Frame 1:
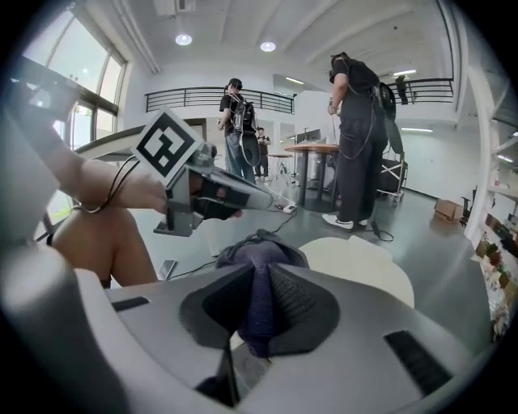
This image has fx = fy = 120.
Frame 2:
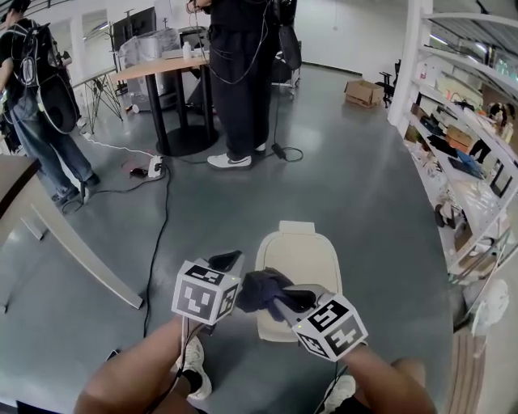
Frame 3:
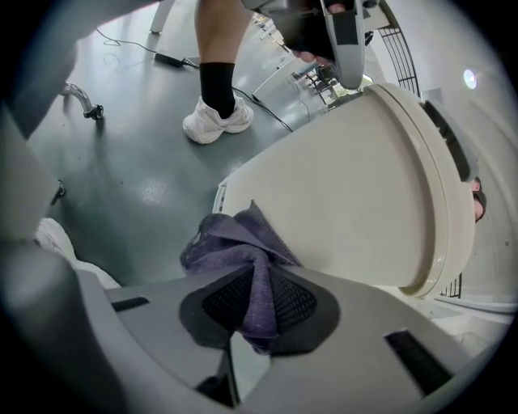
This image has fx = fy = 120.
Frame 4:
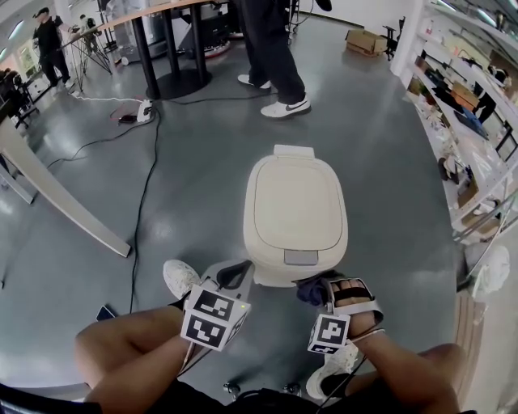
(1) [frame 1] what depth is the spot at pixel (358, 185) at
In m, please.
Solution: about 0.82m
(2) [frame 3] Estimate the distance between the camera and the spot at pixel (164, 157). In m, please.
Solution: about 0.25m
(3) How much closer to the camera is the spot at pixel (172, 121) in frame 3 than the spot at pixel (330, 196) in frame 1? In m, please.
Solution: 1.76m
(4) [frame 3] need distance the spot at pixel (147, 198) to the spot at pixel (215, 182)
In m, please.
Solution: about 0.18m
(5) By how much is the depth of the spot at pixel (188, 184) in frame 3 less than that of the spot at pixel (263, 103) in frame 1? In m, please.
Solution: 4.11m
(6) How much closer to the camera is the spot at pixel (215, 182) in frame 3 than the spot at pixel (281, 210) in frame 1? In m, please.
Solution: 1.10m
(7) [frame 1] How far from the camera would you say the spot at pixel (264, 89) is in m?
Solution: about 4.21m
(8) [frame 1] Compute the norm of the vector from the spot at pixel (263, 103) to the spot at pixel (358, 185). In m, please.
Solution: about 5.52m
